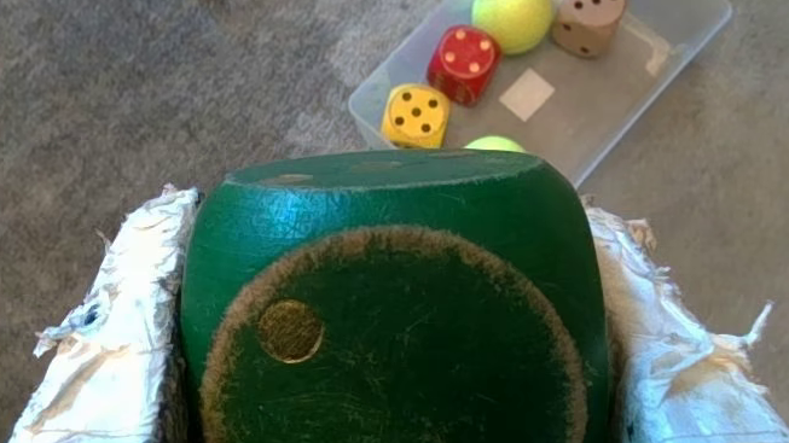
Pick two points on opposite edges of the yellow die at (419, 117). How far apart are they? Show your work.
Real span: about 5.0 cm
Edge pixels: (385, 109), (446, 123)
Span in pixels = sqrt((446 - 385)^2 + (123 - 109)^2) = 63 px
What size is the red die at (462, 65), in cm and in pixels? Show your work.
Real span: about 5.8 cm
Edge pixels: (447, 96), (480, 30)
Span in pixels = sqrt((480 - 447)^2 + (96 - 30)^2) = 74 px
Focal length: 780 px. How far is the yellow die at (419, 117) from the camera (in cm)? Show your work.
Distance = focal length * real span / span in pixels = 780 * 5.0 / 63 = 61.9 cm
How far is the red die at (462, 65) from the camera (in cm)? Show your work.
Distance = focal length * real span / span in pixels = 780 * 5.8 / 74 = 61.1 cm
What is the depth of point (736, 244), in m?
0.644
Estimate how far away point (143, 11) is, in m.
0.712
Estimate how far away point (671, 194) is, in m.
0.654
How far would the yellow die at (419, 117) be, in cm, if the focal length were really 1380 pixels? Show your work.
Distance = focal length * real span / span in pixels = 1380 * 5.0 / 63 = 109.5 cm
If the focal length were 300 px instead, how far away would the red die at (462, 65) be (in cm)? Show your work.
Distance = focal length * real span / span in pixels = 300 * 5.8 / 74 = 23.5 cm
